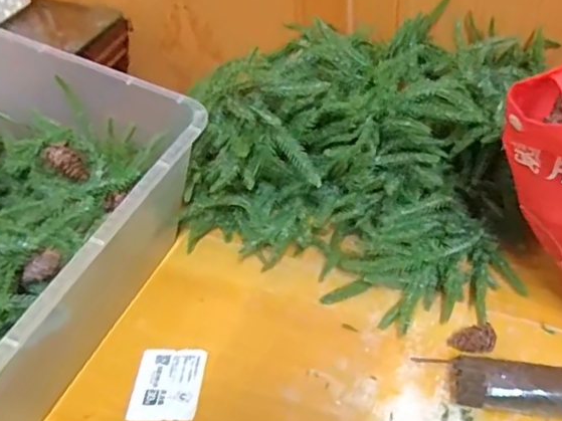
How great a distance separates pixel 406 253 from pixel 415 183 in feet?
0.24

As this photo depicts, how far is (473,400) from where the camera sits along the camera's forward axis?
39.2cm

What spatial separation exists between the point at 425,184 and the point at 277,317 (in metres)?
0.17

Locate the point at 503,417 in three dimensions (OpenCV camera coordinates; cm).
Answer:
(16.4, 15.4, 40.0)

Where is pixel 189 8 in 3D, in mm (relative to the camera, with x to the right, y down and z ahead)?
(-114, -261, 786)

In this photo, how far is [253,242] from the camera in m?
0.51

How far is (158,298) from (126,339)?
4.3cm

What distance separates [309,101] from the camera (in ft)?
1.76

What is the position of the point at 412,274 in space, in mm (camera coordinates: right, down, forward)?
(111, 54, 470)

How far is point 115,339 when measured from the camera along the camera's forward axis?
482 mm

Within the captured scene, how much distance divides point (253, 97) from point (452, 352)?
27.5 centimetres

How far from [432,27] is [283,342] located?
40.0cm

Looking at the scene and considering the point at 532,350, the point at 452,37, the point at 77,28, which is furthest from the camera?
the point at 77,28

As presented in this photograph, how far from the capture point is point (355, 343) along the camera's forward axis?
0.46m

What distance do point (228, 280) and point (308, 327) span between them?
8.8 centimetres

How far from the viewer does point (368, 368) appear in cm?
44.2

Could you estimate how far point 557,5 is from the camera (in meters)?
0.56

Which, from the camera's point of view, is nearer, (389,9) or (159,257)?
(159,257)

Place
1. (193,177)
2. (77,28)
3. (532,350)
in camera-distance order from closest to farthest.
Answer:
(532,350)
(193,177)
(77,28)

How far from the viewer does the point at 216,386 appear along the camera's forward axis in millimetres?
445

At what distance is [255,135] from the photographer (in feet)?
1.67

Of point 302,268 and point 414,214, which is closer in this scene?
point 414,214

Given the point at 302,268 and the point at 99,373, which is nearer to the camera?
the point at 99,373
